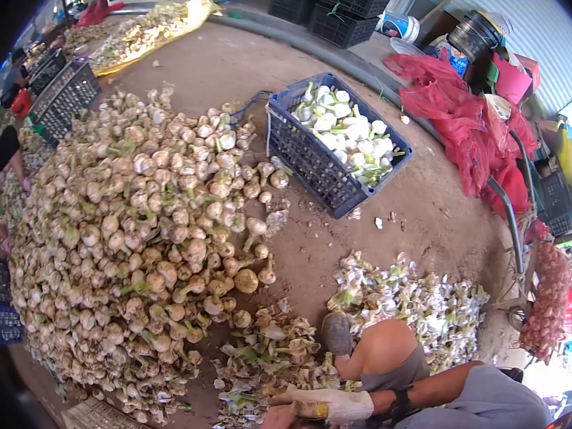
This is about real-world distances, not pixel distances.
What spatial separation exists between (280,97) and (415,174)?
74.8 centimetres

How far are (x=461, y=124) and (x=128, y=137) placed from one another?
1.473m

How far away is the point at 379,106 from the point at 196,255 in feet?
3.736

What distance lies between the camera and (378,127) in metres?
0.668

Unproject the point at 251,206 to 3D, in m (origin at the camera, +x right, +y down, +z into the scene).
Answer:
(-0.119, -0.027, 0.761)

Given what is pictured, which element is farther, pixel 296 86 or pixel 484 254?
pixel 484 254

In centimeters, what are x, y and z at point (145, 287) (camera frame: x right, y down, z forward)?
(-36.4, 18.2, 45.9)

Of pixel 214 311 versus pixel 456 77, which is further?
pixel 456 77

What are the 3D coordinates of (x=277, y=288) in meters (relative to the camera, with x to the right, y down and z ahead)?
(-0.030, 0.242, 0.695)

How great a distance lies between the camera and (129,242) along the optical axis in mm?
514

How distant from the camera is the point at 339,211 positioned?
734mm

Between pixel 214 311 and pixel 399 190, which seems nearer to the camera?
pixel 214 311

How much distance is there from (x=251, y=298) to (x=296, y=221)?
31.0 centimetres

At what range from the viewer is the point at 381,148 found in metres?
0.631

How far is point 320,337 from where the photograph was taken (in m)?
0.650

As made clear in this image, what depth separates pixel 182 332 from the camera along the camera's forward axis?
1.756ft

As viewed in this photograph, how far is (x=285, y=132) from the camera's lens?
0.691 m

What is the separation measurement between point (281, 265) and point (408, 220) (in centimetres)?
57.7

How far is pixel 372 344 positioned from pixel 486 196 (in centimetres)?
132.0

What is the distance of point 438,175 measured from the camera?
37.69 inches

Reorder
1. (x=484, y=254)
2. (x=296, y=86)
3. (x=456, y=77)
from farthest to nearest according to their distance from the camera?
(x=456, y=77)
(x=484, y=254)
(x=296, y=86)

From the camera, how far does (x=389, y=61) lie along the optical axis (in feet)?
3.478

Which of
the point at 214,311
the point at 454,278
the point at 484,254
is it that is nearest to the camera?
the point at 214,311
